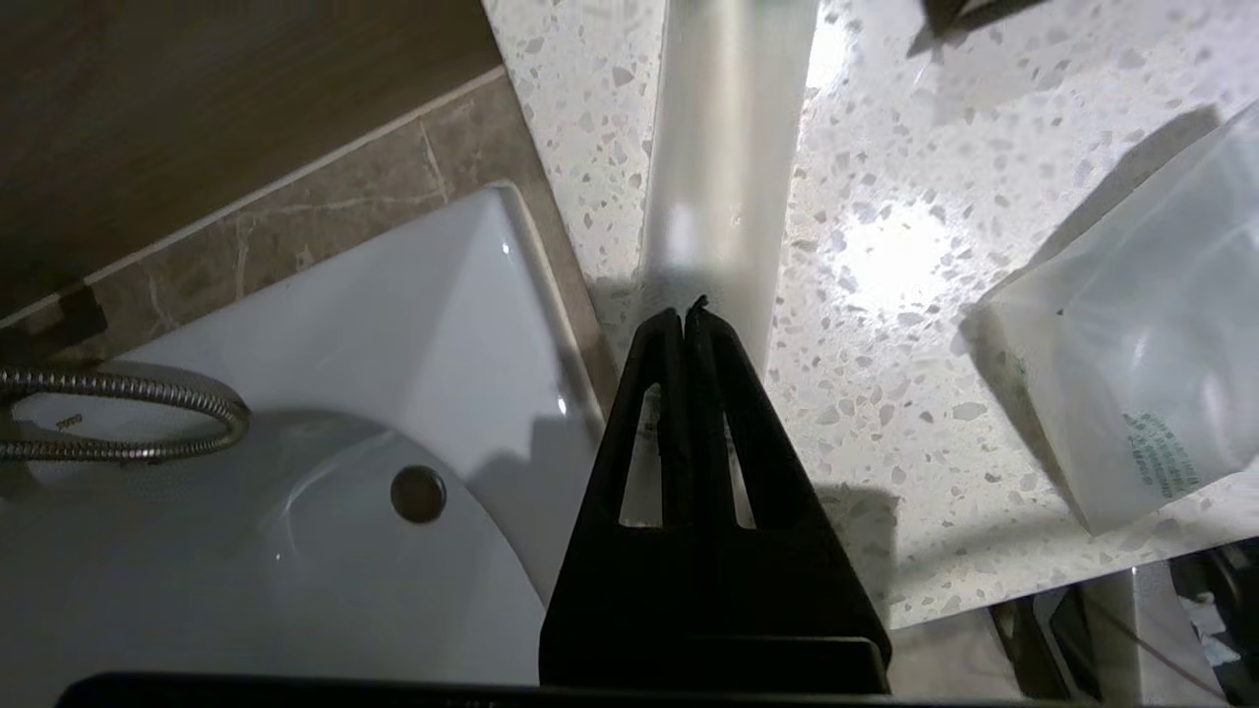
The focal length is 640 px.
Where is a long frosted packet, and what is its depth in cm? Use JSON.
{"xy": [723, 147], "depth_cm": 14.2}
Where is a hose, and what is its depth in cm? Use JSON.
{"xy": [234, 417], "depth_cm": 48.4}
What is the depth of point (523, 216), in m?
0.456
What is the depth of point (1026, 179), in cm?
14.3
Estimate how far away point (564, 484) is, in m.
0.442
